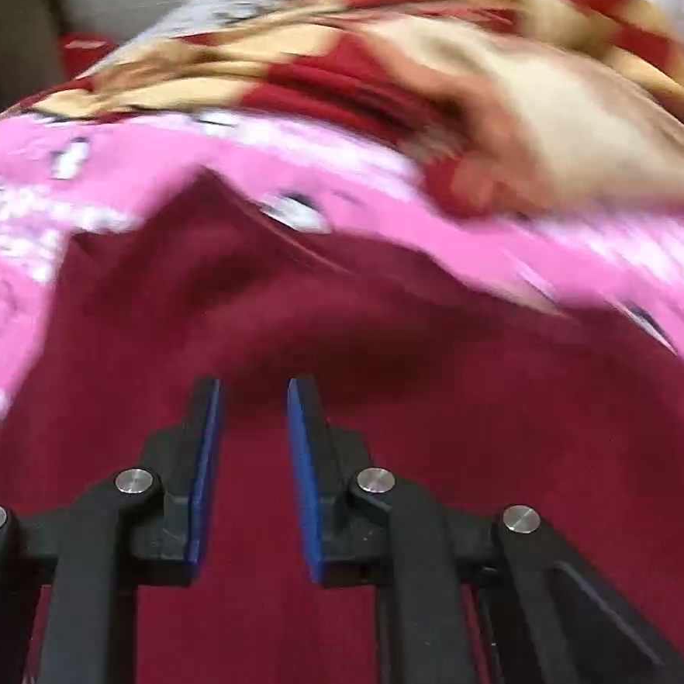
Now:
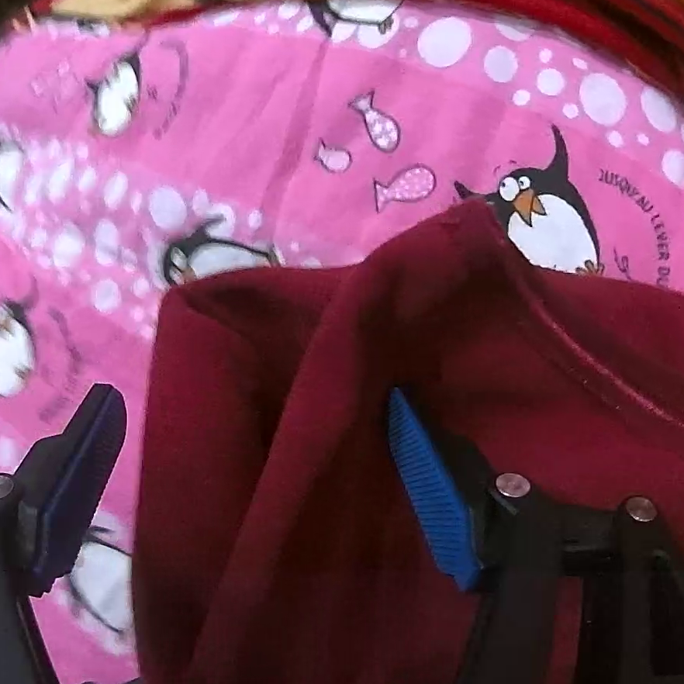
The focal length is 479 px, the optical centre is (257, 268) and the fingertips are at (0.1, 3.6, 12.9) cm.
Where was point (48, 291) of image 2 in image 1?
[3, 269]
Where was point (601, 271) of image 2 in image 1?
[321, 231]
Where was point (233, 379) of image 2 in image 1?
[82, 288]
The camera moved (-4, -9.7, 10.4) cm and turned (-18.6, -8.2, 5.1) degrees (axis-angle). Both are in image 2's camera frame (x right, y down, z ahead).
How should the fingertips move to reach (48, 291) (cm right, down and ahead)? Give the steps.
Match in image 1: (3, 269)
Lens distortion: noticeable, but triangulation still works here
Corrected for the turn = (3, 269) rotated by (18.6, 8.2, -5.1) degrees = (71, 133)
Disparity in y = 133 - 291 = -158 px
Pixels from centre = 133 - 268 = -135 px
Depth = (focal length * move down - pixels from centre * move ahead) / disparity = (479 * (-9.7) - (-135) * 10.4) / (-158) = (-4646.3 - (-1404)) / (-158) = -3242.3 / (-158) = 20.5 cm
Right of the camera: about -9.7 cm
Down from the camera: about 1.1 cm
From the fingertips = (right, down, depth) - fingertips = (-9.7, 1.1, 20.5) - (0.1, 3.6, 12.9) = (-9.8, -2.5, 7.6) cm
Between the fingers? no
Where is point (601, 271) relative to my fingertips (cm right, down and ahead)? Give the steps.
Match in image 1: (321, 231)
Lens distortion: noticeable, but triangulation still works here
Corrected for the turn = (321, 231) rotated by (18.6, 8.2, -5.1) degrees = (390, 51)
Disparity in y = 51 - 271 = -220 px
Pixels from centre = 51 - 268 = -217 px
Depth = (focal length * move down - pixels from centre * move ahead) / disparity = (479 * (-9.7) - (-217) * 10.4) / (-220) = (-4646.3 - (-2256.8)) / (-220) = -2389.5 / (-220) = 10.9 cm
Right of the camera: about 9.7 cm
Down from the camera: about 0.1 cm
From the fingertips = (right, down, depth) - fingertips = (9.7, 0.1, 10.9) - (0.1, 3.6, 12.9) = (9.6, -3.5, -2.0) cm
Between the fingers? no
